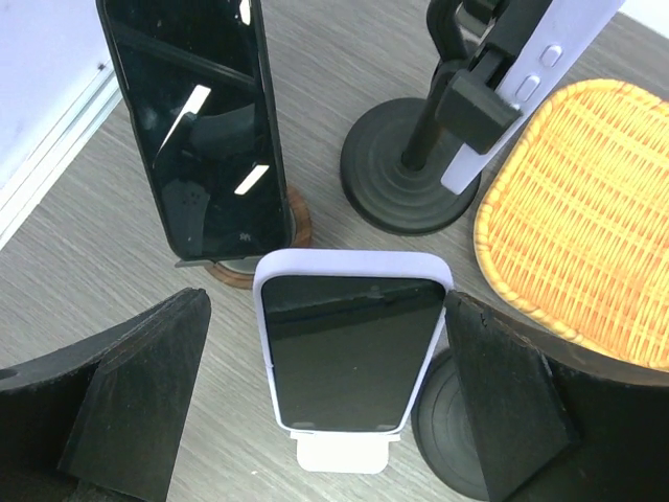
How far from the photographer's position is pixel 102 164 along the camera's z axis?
0.337 m

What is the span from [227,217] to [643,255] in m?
0.310

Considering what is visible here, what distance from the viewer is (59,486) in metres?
0.071

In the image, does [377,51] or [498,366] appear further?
[377,51]

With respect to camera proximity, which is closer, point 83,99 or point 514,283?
point 514,283

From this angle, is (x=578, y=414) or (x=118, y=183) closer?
(x=578, y=414)

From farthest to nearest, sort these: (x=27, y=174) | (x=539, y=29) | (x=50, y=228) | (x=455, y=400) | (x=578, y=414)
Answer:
(x=27, y=174) > (x=50, y=228) > (x=455, y=400) > (x=539, y=29) > (x=578, y=414)

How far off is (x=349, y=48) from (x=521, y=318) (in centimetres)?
26.2

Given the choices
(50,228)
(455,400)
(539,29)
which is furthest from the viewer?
(50,228)

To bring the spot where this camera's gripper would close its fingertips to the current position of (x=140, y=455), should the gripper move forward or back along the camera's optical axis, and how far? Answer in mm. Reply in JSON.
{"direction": "back", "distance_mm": 52}

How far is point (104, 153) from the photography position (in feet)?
1.109

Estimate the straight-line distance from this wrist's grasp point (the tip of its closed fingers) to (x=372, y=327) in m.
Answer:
0.025

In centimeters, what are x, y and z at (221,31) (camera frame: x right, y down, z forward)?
(-5.4, -10.4, 19.1)

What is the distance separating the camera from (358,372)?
0.617 ft

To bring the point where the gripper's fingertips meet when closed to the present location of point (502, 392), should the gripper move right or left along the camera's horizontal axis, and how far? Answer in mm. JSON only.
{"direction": "right", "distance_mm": 46}

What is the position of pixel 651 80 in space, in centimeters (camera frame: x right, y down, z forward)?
(26.6, -14.5, 34.1)

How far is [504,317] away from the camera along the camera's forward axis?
0.117m

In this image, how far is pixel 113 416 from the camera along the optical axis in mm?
85

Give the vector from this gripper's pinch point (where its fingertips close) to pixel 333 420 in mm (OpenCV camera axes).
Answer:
(3, 75, 79)

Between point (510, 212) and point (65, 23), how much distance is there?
0.398m

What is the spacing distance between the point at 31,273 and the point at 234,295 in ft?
0.543

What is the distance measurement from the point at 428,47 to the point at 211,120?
0.225 metres

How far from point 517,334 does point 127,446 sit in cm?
9.5

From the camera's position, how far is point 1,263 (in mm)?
326

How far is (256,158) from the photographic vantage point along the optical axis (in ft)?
0.721

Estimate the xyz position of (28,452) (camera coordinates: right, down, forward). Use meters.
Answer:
(-0.046, 0.030, 0.062)

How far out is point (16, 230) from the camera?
13.00 inches
